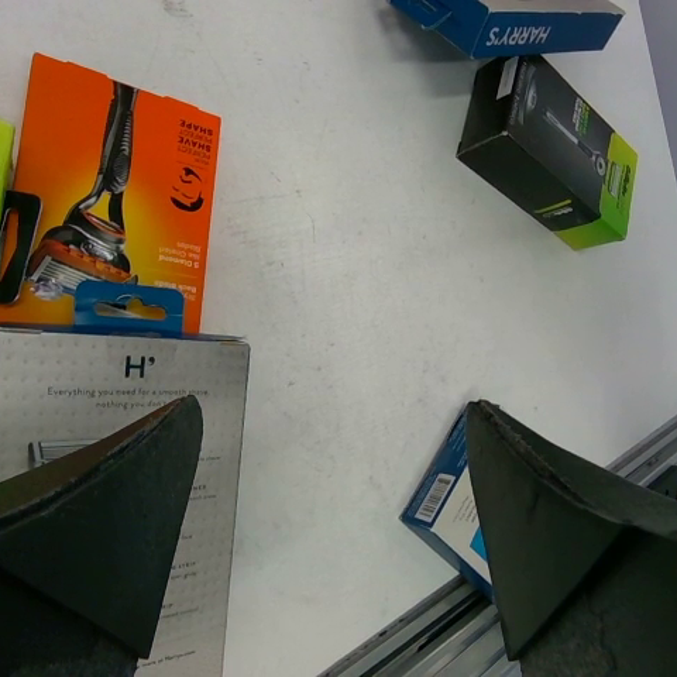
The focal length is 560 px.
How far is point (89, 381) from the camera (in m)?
0.243
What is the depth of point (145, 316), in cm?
27.1
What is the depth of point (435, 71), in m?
0.469
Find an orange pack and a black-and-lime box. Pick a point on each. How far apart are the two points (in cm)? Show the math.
Orange pack: at (117, 158), depth ≈ 29.3 cm
Black-and-lime box: at (536, 141), depth ≈ 45.3 cm
Offset in the image plane ≈ 28.4 cm
Depth offset = 45.3 − 29.3 = 16.0 cm
Total distance = √(offset in the image plane² + depth offset²) = √(28.4² + 16.0²) = 32.6 cm
